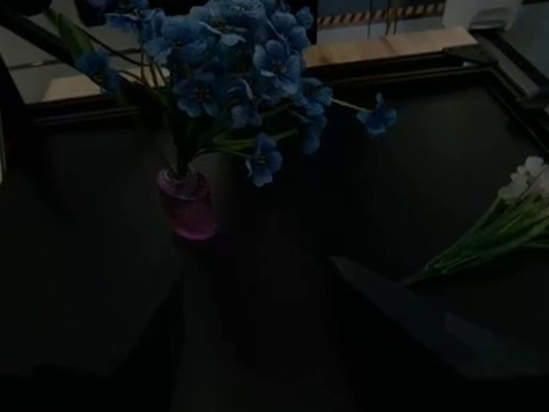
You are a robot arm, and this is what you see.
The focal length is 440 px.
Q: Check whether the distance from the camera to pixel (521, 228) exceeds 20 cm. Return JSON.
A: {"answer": true}
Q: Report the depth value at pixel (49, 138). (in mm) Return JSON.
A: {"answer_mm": 647}
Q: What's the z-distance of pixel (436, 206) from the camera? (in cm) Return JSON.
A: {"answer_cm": 52.3}
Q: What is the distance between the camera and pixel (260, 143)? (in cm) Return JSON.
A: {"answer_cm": 31.2}
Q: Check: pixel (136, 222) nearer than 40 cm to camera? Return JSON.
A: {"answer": false}
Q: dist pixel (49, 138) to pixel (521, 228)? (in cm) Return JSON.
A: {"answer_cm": 63.9}
